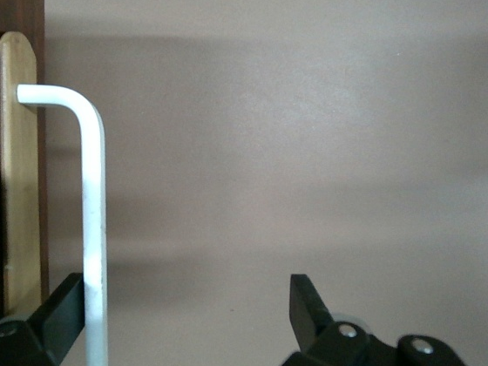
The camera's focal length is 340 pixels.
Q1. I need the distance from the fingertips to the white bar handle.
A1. 112 millimetres

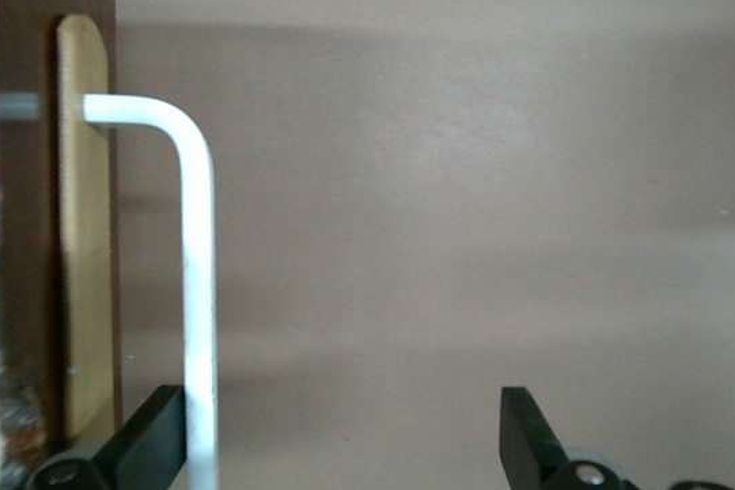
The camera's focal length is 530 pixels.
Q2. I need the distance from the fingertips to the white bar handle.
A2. 113 millimetres

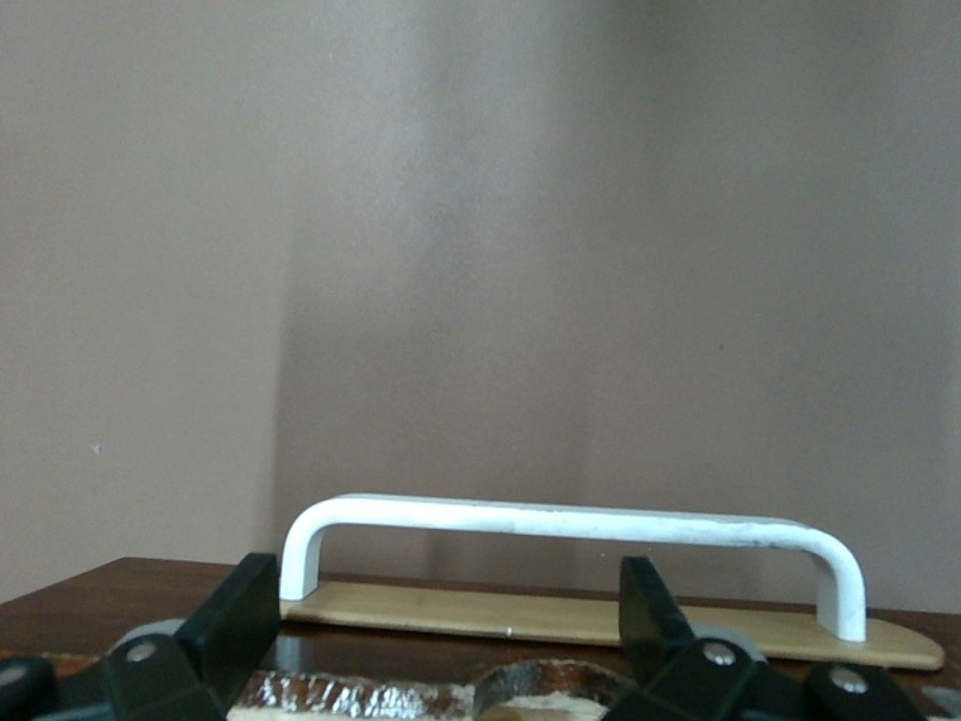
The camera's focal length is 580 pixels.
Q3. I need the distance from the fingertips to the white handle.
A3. 123 millimetres

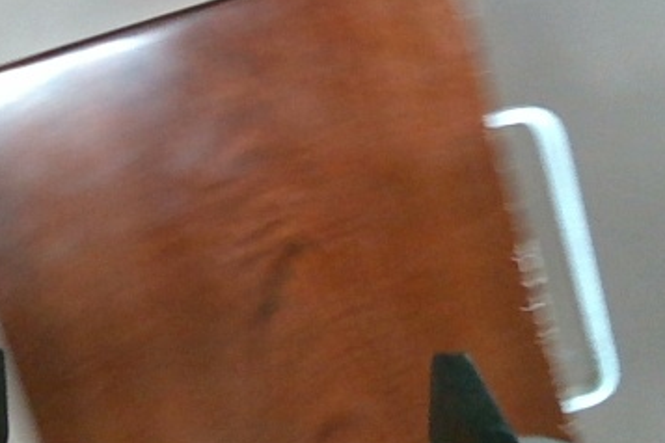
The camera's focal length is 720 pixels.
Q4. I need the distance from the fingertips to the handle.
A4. 414 millimetres

